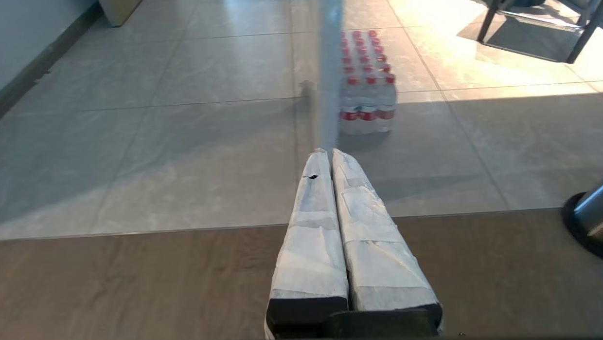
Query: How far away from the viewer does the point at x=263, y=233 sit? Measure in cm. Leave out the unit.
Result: 88.9
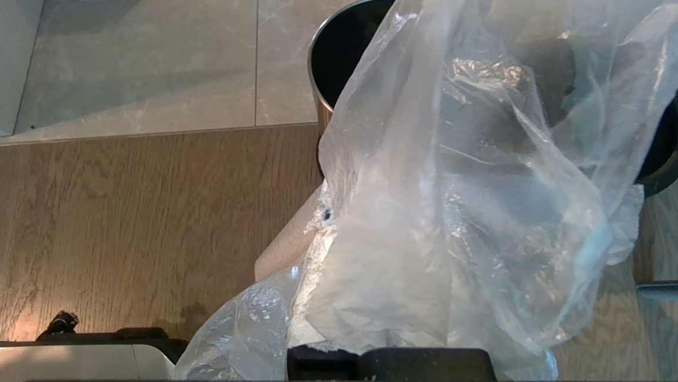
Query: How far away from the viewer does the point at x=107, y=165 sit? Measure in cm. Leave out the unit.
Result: 75.9
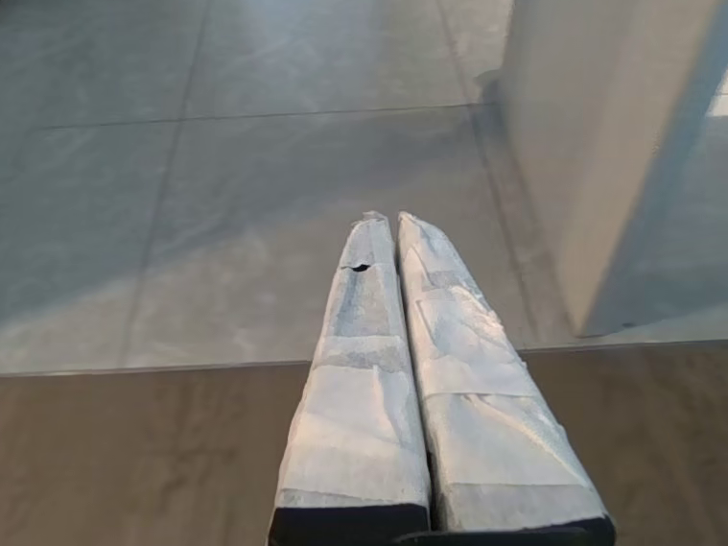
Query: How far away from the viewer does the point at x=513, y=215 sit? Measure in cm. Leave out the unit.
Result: 110.8
